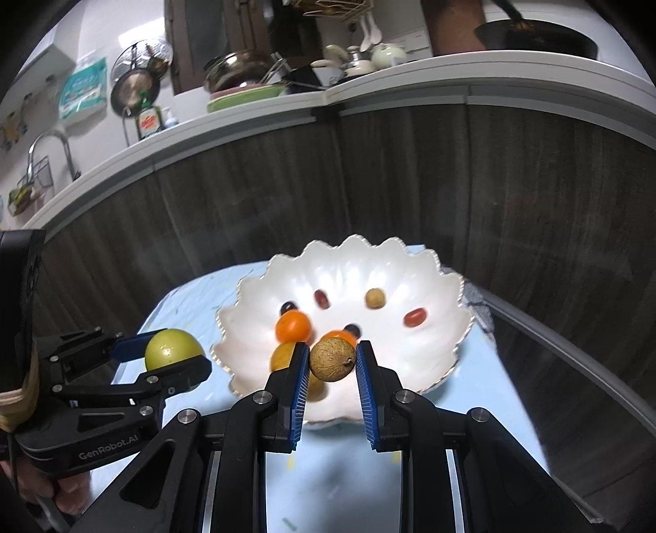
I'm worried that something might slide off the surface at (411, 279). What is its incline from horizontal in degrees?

50

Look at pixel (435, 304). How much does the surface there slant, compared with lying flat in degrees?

54

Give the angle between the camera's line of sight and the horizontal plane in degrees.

32

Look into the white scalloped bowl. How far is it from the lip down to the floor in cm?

6.0

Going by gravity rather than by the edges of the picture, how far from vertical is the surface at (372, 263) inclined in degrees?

40

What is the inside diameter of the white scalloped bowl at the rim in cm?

27.1

